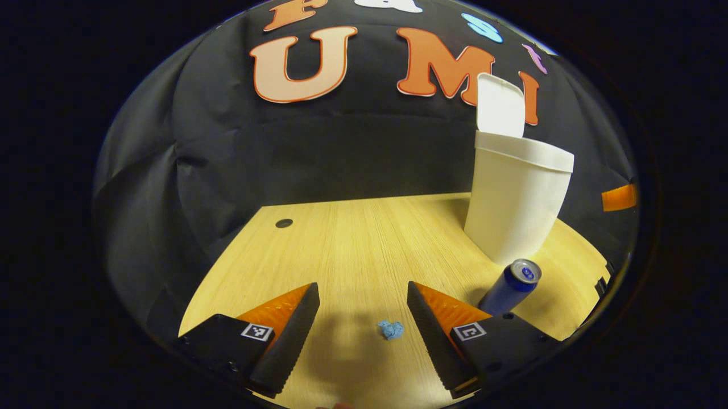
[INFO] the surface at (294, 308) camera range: 0.095 m
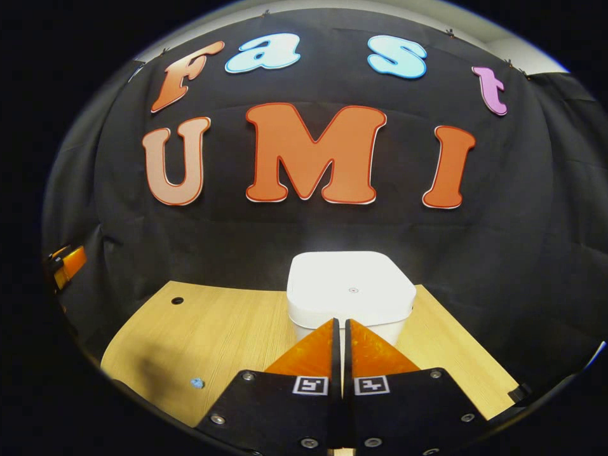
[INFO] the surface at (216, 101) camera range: 0.425 m
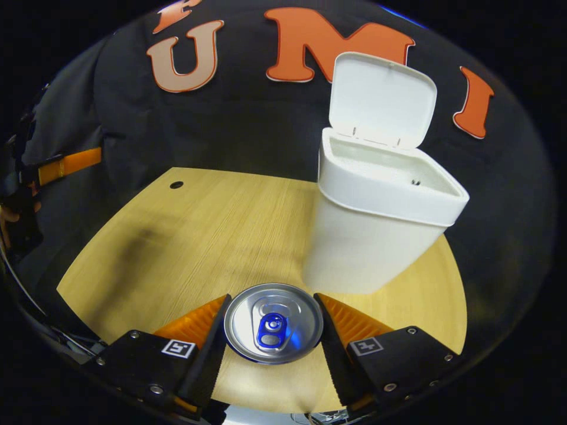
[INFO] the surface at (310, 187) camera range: 0.578 m
